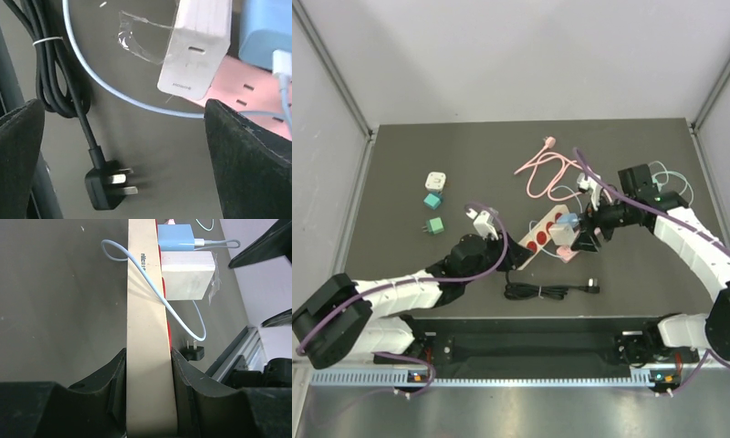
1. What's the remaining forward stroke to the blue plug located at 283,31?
Around 3.5 cm.
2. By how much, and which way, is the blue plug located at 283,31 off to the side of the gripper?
Right 7.9 cm.
